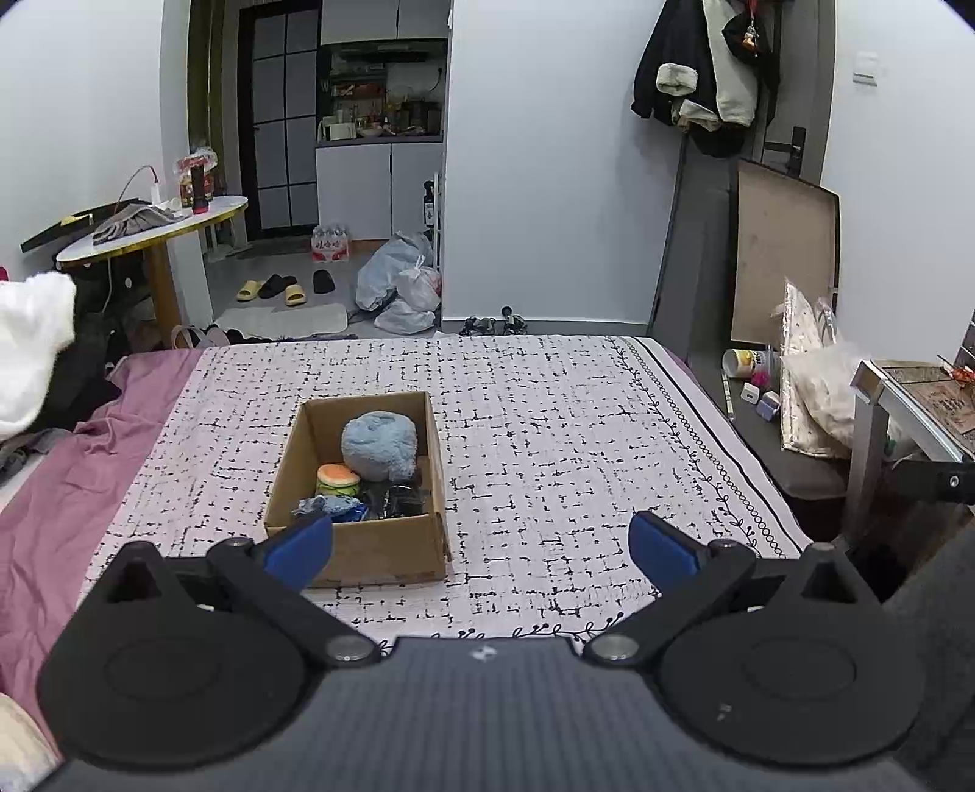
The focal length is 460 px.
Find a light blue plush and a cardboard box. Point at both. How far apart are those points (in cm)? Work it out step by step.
Light blue plush: pixel (377, 441), depth ≈ 45.5 cm
Cardboard box: pixel (401, 548), depth ≈ 36.5 cm
Gap in the image plane ≈ 9.2 cm
Depth gap = 45.5 − 36.5 = 9.0 cm
Distance = √(gap in the image plane² + depth gap²) = √(9.2² + 9.0²) = 12.9 cm
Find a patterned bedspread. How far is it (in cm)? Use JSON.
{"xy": [563, 435], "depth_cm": 62.6}
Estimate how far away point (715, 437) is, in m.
0.619
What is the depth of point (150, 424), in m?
0.598
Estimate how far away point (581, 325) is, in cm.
183.3
